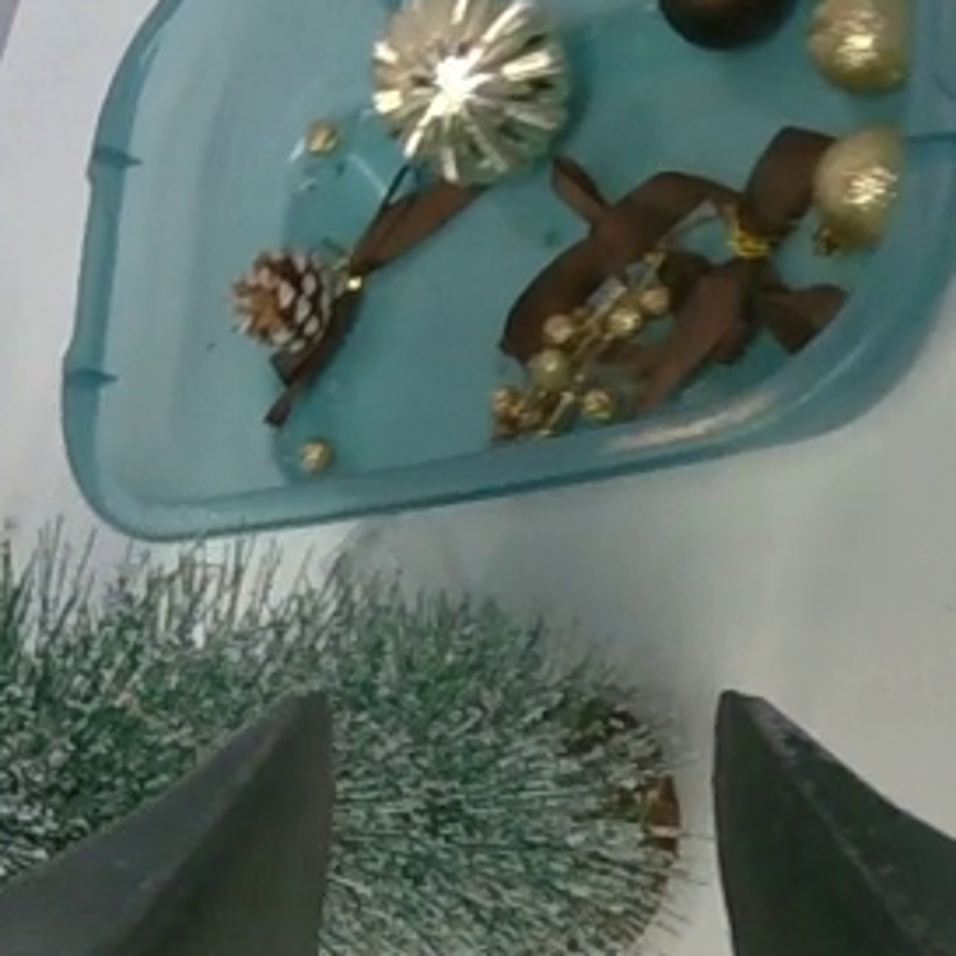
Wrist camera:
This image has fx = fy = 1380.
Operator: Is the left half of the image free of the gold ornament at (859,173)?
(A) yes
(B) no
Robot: (A)
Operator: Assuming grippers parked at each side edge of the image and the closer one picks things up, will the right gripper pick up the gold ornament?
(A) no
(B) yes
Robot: (B)
